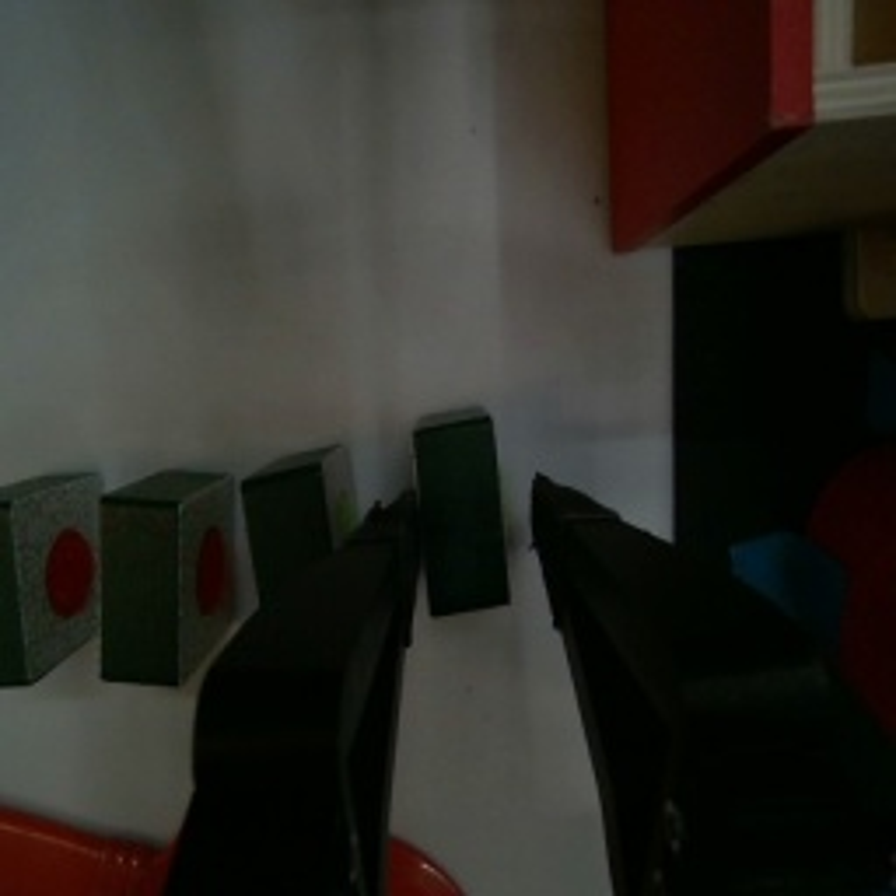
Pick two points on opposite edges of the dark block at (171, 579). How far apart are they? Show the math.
True size ≈ 3.5 cm
Opposite edges: (106, 579), (232, 579)
Apparent size = 232 - 106 = 126 px
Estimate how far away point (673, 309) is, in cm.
16.6
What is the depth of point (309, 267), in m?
0.164
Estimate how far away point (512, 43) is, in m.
0.159
